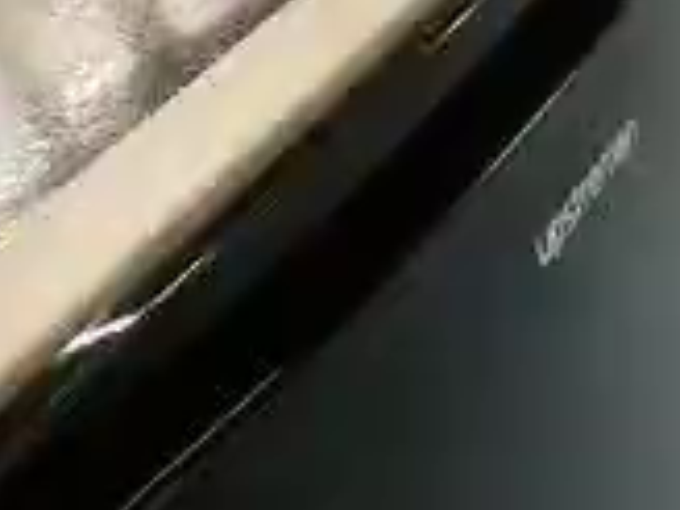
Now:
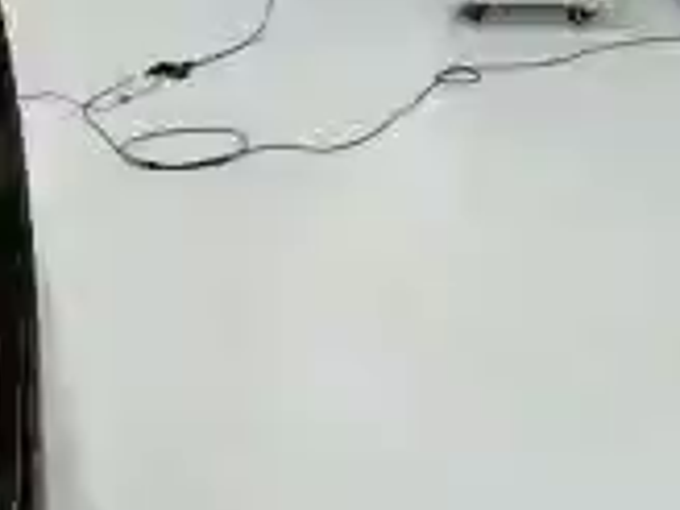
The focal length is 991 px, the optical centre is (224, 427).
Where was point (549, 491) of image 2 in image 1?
out of view
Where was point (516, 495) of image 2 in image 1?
out of view
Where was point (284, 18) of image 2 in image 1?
out of view
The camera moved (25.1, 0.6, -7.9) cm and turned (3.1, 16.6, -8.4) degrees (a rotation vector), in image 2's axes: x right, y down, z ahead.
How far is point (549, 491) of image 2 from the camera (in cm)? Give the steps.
Same point in image 1: out of view, so can't triangulate
Depth by eye ≈ 137.3 cm
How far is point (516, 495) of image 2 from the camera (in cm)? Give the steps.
Same point in image 1: out of view, so can't triangulate
Depth by eye ≈ 136.8 cm
